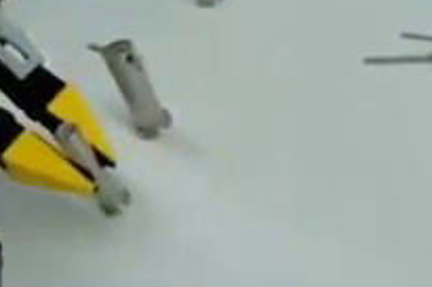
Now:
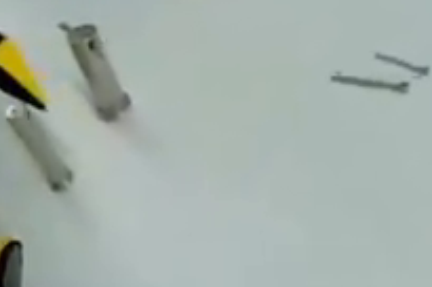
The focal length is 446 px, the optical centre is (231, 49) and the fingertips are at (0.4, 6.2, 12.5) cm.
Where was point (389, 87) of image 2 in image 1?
[422, 60]
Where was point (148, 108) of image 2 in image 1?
[187, 121]
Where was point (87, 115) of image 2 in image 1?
[129, 135]
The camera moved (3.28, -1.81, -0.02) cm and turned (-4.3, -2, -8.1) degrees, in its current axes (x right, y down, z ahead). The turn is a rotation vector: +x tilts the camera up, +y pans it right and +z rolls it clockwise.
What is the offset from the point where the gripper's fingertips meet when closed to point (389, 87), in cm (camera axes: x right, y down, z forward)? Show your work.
In image 1: (422, 60)
Lens distortion: too large to triangulate
Depth by eye: about 27.1 cm
Right of the camera: about 10.1 cm
Down from the camera: about 2.4 cm
From the fingertips = (right, down, depth) - fingertips = (10.1, 2.4, 27.1) - (0.4, 6.2, 12.5) = (9.7, -3.8, 14.6) cm
If I closed now, would that point be between the fingertips? no
